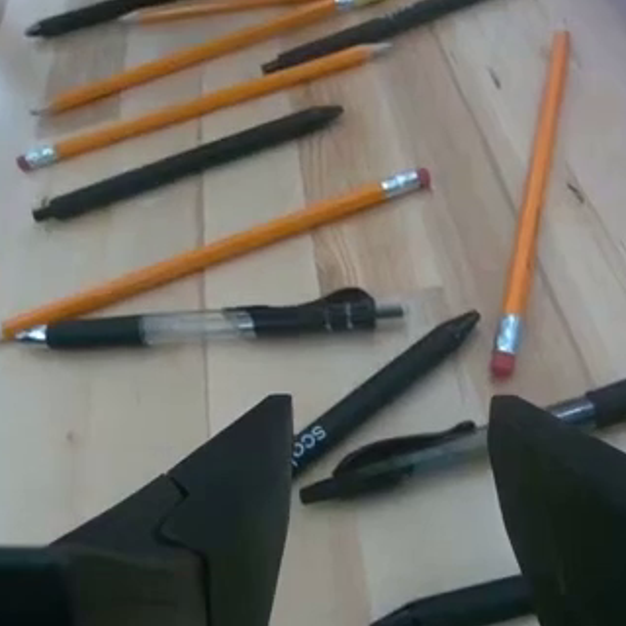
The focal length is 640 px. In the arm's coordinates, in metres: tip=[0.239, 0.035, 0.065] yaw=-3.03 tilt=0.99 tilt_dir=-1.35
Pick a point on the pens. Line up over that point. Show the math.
Pens: pixel (388, 394)
Where the gripper would land: (421, 546)
Offset right in the image ≈ -0.007 m
Offset up in the image ≈ 0.045 m
Image right, in the arm's axes = (cos(yaw), sin(yaw)) = (cos(-3.03), sin(-3.03)) = (-0.994, -0.111)
Image up, in the arm's axes = (-sin(yaw), cos(yaw)) = (0.111, -0.994)
Move = offset right × image right + offset up × image up = -0.007 × (-0.994, -0.111) + 0.045 × (0.111, -0.994) = (0.012, -0.044) m
New position = tip + move = (0.239, 0.035) + (0.012, -0.044) = (0.251, -0.009) m
Distance to move = √(0.012² + (-0.044)²) = 0.046 m
Lined up to begin with (within 0.02 m)? 0.046 ≥ 0.02, so no
